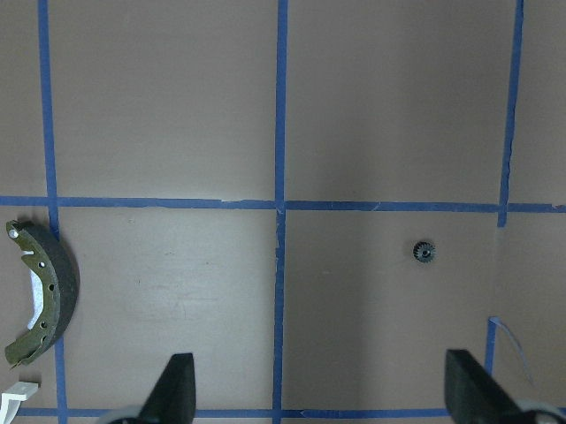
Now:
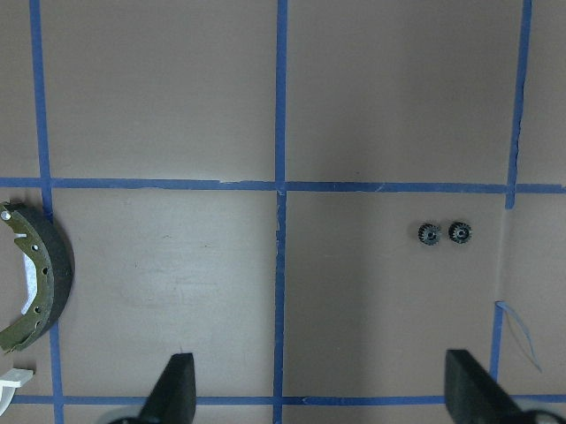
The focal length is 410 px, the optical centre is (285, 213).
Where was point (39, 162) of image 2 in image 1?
[46, 181]
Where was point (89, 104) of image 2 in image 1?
[95, 126]
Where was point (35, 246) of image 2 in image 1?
[42, 264]
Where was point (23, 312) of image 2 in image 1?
[29, 327]
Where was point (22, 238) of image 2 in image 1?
[29, 256]
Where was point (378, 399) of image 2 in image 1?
[374, 412]
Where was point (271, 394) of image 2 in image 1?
[270, 407]
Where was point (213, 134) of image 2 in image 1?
[215, 155]
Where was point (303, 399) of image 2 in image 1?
[302, 412]
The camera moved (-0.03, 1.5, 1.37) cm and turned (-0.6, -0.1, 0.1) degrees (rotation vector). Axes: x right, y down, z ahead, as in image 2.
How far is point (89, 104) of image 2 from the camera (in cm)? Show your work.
Match in image 1: (95, 126)
Lens distortion: small
Corrected for the turn = (95, 126) rotated by (0.6, 0.1, -0.1) degrees = (95, 122)
Parallax in y = 122 − 104 = 18 px
Pixels from centre = 122 − 213 = -91 px
Depth = (focal length × move down − pixels from centre × move ahead) / parallax = (410 × 1.5 − (-91) × 1.37) / 18 = (615 − (-124.67)) / 18 = 739.67 / 18 = 41.1 cm
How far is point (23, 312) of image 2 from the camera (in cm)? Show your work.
Match in image 1: (29, 327)
Lens distortion: small
Corrected for the turn = (29, 327) rotated by (0.6, 0.1, -0.1) degrees = (31, 323)
Parallax in y = 323 − 312 = 11 px
Pixels from centre = 323 − 213 = 110 px
Depth = (focal length × move down − pixels from centre × move ahead) / parallax = (410 × 1.5 − 110 × 1.37) / 11 = (615 − 150.7) / 11 = 464.3 / 11 = 42.2 cm
